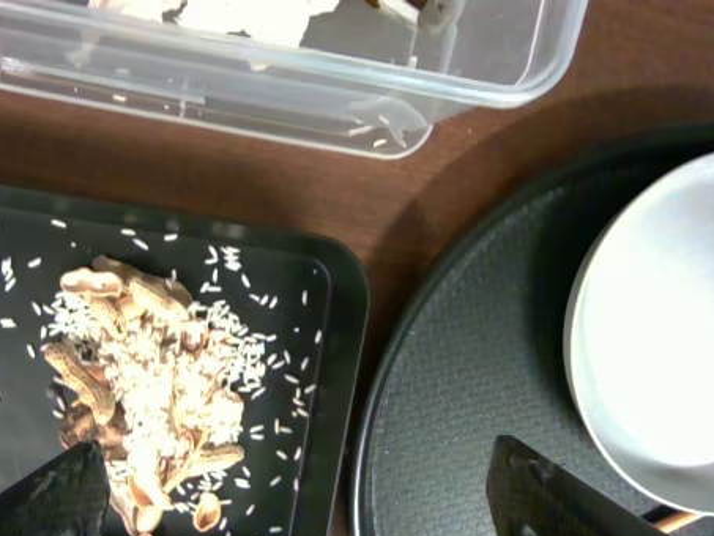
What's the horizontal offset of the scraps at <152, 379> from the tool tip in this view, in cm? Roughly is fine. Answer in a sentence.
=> To line the gripper up with the scraps at <152, 379>, it needs to move 7 centimetres to the left.
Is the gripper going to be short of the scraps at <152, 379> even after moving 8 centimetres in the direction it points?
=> Yes
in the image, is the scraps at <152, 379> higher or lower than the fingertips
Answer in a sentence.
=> The scraps at <152, 379> is higher in the image.
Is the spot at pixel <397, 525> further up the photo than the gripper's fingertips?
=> No.
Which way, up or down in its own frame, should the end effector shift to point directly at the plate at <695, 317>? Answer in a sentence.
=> For pointing at the plate at <695, 317>, the required vertical shift in the tool frame is down.
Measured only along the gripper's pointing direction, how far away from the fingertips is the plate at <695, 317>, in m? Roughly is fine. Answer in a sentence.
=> Measured along the approach axis, the fingertips are short of the plate at <695, 317> by 0.17 metres.
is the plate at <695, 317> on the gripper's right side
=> Yes
